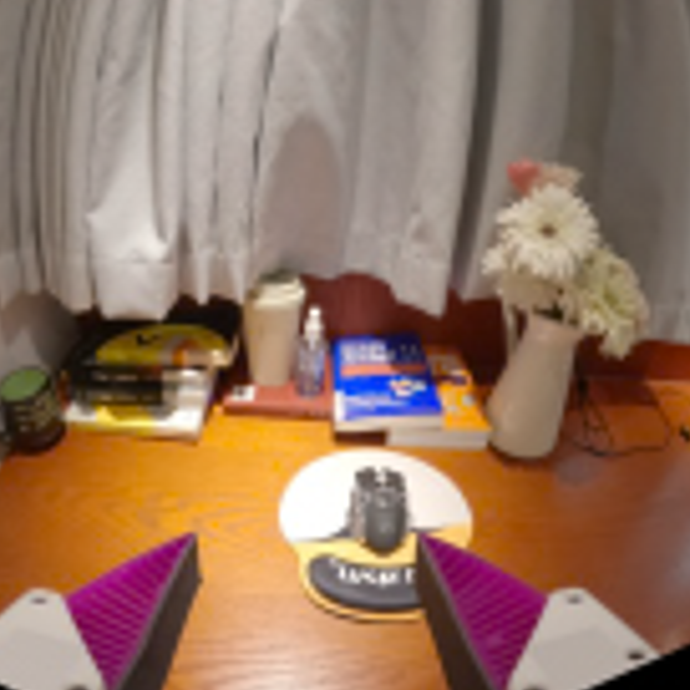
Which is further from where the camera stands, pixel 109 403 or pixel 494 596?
pixel 109 403

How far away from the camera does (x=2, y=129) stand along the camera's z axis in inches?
16.36

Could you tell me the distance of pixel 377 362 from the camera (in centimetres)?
73.2

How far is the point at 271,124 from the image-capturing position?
46.9 cm

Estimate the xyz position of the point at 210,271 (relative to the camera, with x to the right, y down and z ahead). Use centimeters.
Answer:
(-16.9, -9.5, 54.1)

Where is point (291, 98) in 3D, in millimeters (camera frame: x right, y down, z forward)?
(-55, -287, 458)

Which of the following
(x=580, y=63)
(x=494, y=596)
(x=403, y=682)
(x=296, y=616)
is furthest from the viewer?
(x=580, y=63)

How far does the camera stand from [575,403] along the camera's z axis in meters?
0.774

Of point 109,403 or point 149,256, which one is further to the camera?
point 109,403

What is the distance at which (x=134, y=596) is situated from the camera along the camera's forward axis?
0.098 meters

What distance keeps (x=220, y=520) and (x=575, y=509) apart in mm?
497

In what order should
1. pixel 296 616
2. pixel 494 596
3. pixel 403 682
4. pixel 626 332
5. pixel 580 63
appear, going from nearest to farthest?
pixel 494 596, pixel 403 682, pixel 296 616, pixel 626 332, pixel 580 63

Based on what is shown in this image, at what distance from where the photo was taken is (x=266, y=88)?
0.451 metres

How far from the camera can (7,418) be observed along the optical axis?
0.500 m

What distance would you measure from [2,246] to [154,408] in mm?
346

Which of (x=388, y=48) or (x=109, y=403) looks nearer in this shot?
(x=388, y=48)

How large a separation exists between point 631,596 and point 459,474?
0.325 meters

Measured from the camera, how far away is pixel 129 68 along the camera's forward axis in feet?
1.319

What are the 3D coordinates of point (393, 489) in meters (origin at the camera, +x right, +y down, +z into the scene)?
(0.061, 0.175, 0.520)

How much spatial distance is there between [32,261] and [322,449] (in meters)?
0.519

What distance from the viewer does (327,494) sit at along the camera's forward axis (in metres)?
0.549

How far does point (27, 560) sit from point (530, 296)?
2.305 feet

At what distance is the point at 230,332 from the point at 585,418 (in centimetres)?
65.8
